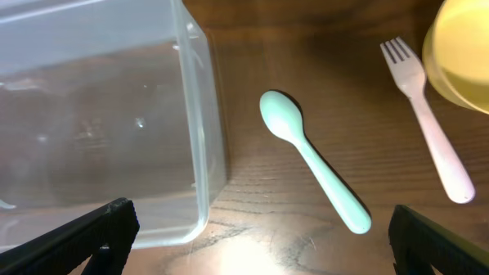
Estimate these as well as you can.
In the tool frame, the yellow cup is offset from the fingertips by one hundred ninety millimetres to the right, forty millimetres up and one hundred seventy-three millimetres forward.
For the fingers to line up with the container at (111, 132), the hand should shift one hundred sixty millimetres to the left.
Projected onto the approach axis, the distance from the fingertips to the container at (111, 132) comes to one hundred eighty-two millimetres.
